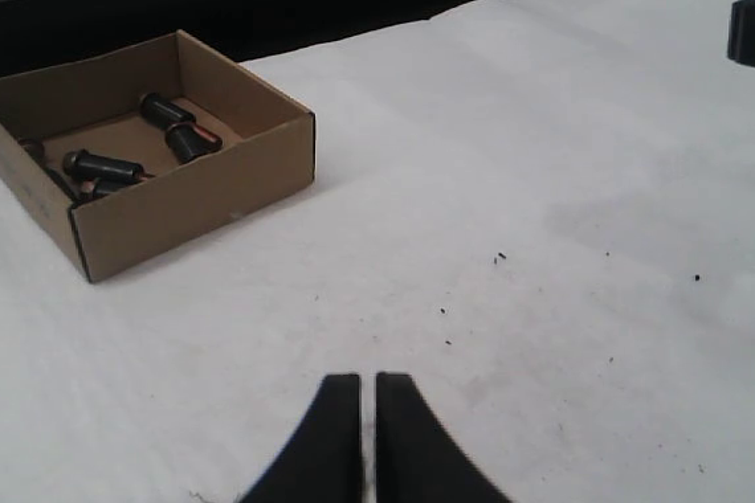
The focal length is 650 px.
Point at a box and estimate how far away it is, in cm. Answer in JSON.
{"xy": [201, 199], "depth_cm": 35.2}
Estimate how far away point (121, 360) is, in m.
0.297
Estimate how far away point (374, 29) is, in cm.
64.1
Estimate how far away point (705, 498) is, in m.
0.262
